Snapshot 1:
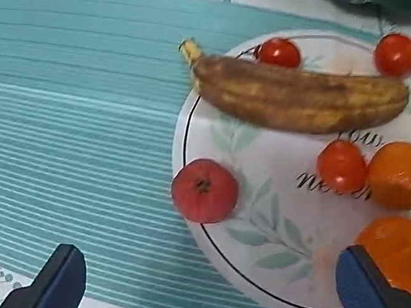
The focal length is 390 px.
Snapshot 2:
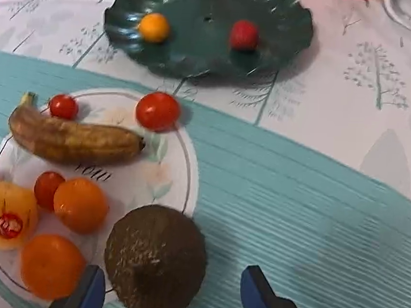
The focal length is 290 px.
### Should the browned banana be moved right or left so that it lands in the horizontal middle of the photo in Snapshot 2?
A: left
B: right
B: right

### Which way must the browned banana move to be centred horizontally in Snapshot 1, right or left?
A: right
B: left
B: left

